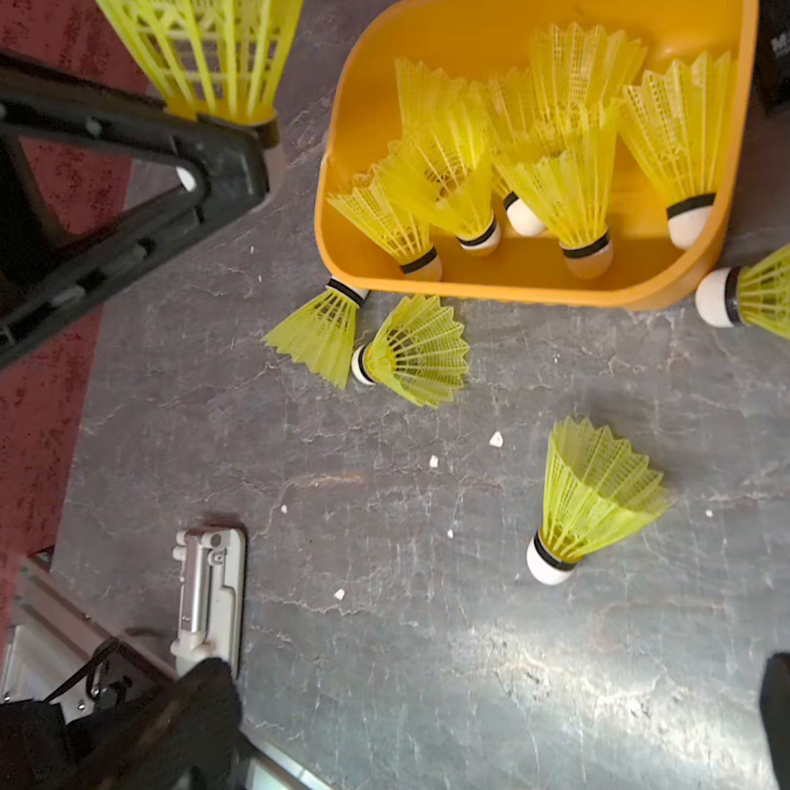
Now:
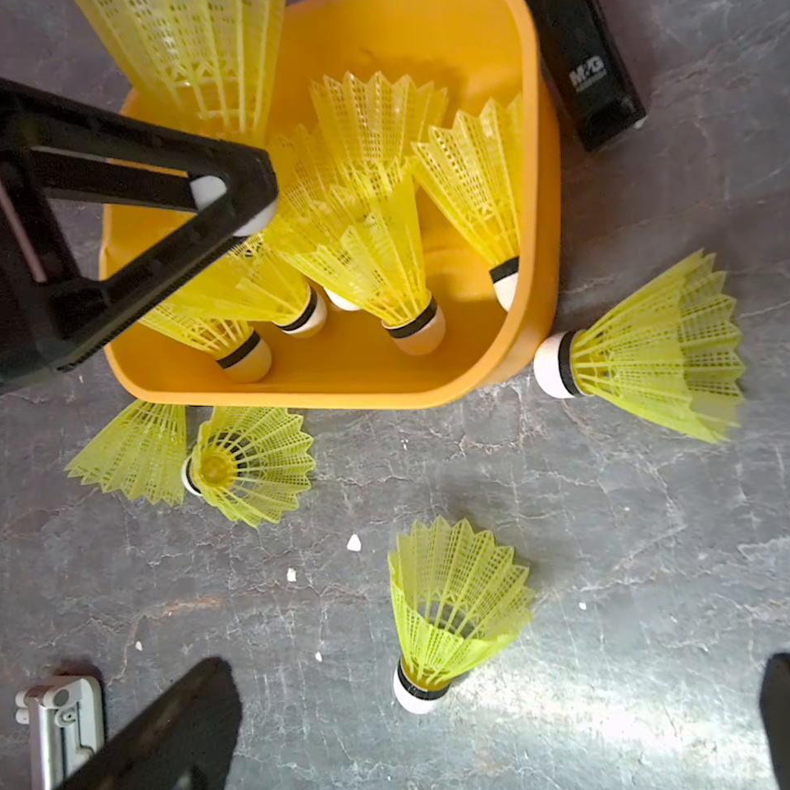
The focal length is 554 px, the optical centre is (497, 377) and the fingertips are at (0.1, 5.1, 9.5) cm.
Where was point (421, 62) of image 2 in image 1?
[627, 23]
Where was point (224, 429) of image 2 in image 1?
[396, 326]
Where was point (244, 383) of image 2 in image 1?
[431, 281]
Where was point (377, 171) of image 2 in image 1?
[579, 111]
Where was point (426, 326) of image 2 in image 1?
[596, 253]
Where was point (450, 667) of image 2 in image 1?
[590, 539]
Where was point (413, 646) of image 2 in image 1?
[556, 515]
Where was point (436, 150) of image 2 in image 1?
[646, 93]
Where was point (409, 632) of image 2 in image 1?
[552, 505]
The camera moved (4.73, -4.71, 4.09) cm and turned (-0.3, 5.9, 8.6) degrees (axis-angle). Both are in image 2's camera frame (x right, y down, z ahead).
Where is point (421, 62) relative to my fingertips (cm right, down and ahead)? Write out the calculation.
Same point in image 1: (627, 23)
Lens distortion: small
With the camera's turn undone = (627, 23) rotated by (0.3, -5.9, -8.6) degrees = (515, 13)
Parallax in x = 515 − 421 = 94 px
Pixels from centre = 515 − 497 = 18 px
Depth = (focal length × move right − pixels from centre × move ahead) / parallax = (554 × 4.73 − 18 × 4.09) / 94 = (2620.42 − 73.62) / 94 = 2546.8 / 94 = 27.1 cm
Right of the camera ≈ -3.7 cm
Down from the camera ≈ -14.4 cm
Offset = (right, down, depth) − fingertips = (-3.7, -14.4, 27.1) − (0.1, 5.1, 9.5) = (-3.8, -19.5, 17.6) cm
Between the fingers? no
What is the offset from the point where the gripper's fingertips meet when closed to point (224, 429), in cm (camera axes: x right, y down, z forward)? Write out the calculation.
Same point in image 1: (396, 326)
Lens distortion: small
With the camera's turn undone = (396, 326) rotated by (0.3, -5.9, -8.6) degrees = (329, 342)
Parallax in x = 329 − 224 = 105 px
Pixels from centre = 329 − 497 = -168 px
Depth = (focal length × move right − pixels from centre × move ahead) / parallax = (554 × 4.73 − (-168) × 4.09) / 105 = (2620.42 − (-687.12)) / 105 = 3307.54 / 105 = 31.5 cm
Right of the camera ≈ -15.5 cm
Down from the camera ≈ 2.8 cm
Offset = (right, down, depth) − fingertips = (-15.5, 2.8, 31.5) − (0.1, 5.1, 9.5) = (-15.6, -2.3, 22.0) cm
Between the fingers? no
